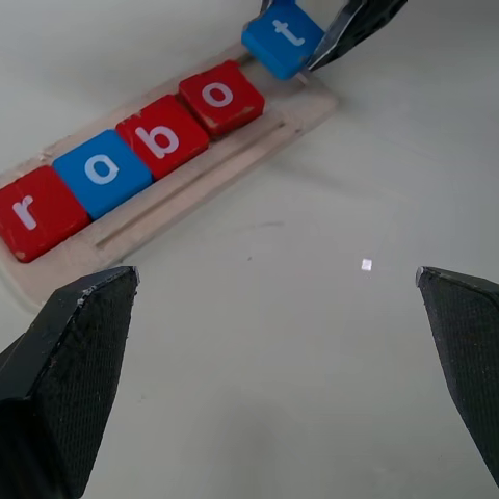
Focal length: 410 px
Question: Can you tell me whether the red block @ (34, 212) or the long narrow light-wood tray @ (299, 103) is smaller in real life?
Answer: red block

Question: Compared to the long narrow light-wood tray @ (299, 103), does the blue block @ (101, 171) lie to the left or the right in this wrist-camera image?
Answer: left

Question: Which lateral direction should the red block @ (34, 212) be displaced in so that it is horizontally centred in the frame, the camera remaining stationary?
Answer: right

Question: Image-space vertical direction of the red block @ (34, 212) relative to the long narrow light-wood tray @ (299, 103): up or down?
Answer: down

